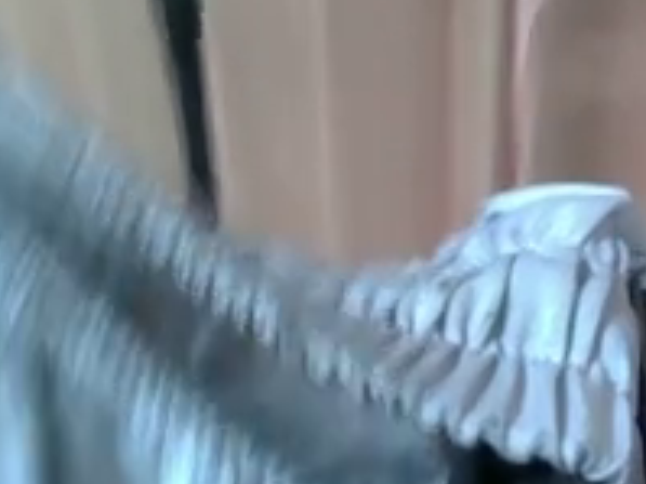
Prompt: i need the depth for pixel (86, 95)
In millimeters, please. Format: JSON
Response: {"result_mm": 1236}

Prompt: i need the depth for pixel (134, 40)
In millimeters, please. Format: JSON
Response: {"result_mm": 1138}

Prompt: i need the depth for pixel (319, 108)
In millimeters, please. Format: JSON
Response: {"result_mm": 1038}

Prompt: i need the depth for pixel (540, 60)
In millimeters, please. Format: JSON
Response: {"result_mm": 865}

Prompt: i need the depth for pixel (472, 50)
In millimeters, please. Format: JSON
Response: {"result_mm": 902}

